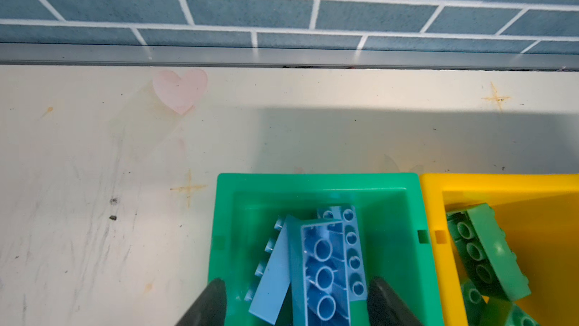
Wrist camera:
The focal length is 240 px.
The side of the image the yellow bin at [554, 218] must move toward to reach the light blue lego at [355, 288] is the left.
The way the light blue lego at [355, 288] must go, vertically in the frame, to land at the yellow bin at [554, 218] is up.
